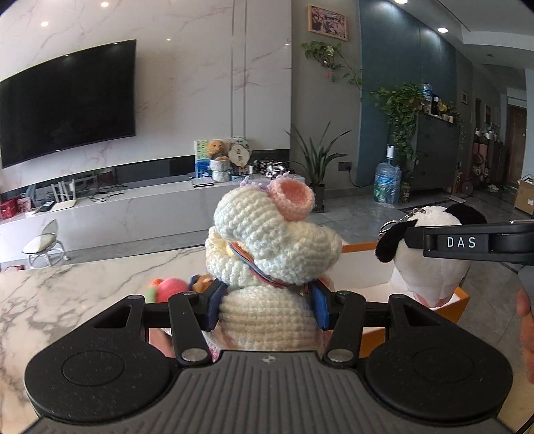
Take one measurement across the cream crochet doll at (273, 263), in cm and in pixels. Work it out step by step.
Actual size ≈ 6.4 cm
Endpoints: (206, 264), (334, 263)
Size in pixels = √((334 - 206)² + (264 - 263)²) = 128 px
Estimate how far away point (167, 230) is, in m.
1.552
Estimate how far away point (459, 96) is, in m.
2.603
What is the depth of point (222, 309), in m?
0.112
